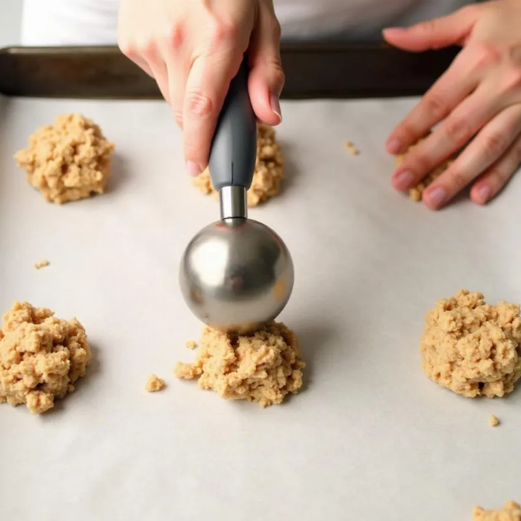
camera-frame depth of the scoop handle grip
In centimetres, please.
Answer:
53 cm
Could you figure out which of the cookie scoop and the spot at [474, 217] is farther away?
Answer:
The spot at [474, 217]
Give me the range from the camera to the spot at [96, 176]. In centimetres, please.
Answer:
65 cm
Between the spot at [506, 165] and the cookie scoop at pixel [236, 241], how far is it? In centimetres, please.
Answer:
22 cm
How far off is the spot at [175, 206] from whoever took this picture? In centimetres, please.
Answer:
66 cm
